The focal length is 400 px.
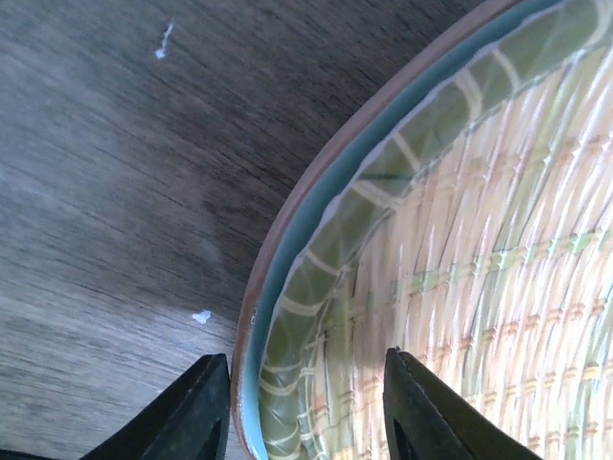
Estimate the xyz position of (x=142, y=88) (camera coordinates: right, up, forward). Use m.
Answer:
(-0.034, 0.029, 0.080)

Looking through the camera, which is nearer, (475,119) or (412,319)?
(475,119)

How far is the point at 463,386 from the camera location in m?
0.13

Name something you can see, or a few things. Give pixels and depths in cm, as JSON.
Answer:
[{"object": "woven orange-yellow plate", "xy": [501, 239], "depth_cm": 11.3}, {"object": "mint-green plate", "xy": [311, 214], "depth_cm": 8.8}]

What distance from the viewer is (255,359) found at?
0.321ft

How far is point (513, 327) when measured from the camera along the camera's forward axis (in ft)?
0.42

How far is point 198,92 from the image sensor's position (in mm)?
83

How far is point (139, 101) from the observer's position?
8.1 cm

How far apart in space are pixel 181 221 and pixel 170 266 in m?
0.01

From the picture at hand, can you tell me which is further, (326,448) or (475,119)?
(326,448)

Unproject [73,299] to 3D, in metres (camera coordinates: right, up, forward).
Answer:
(-0.058, -0.018, 0.098)

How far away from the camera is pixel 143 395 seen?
116 millimetres

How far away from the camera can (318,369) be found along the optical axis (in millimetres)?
111

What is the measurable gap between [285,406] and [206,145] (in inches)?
2.76

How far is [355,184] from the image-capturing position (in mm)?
84

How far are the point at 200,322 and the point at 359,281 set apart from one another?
0.04 meters

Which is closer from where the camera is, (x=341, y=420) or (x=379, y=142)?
(x=379, y=142)

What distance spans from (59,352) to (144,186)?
5.3cm
